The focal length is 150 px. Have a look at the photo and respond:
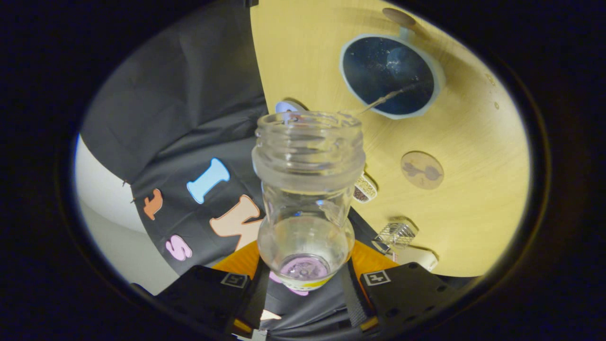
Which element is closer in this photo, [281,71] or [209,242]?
[281,71]

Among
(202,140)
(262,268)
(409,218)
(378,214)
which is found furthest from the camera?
(202,140)

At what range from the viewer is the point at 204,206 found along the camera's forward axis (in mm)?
720

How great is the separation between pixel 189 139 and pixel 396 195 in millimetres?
1138

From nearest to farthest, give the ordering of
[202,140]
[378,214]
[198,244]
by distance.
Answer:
[378,214]
[198,244]
[202,140]

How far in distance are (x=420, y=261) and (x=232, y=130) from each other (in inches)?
43.92

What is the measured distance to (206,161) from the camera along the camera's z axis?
30.58 inches

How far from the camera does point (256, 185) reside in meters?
0.765

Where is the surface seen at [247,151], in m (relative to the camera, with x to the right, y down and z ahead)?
(-0.318, -0.158, 0.795)

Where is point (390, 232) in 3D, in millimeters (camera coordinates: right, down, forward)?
(226, 172, 346)

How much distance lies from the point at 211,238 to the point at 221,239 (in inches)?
2.78

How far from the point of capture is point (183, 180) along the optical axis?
29.18 inches

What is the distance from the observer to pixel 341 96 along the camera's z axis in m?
0.243

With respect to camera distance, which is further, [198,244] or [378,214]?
[198,244]

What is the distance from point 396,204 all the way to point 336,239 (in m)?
0.353

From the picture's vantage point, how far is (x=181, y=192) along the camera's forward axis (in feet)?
2.372

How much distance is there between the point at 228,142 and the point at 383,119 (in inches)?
32.62

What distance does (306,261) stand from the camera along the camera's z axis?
0.087 metres

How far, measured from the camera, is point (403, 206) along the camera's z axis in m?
0.341

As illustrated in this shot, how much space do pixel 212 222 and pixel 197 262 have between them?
36.1 centimetres

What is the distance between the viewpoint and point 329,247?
89 millimetres

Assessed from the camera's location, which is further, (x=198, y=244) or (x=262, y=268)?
(x=198, y=244)

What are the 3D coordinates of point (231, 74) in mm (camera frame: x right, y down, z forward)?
(-427, -671, 623)
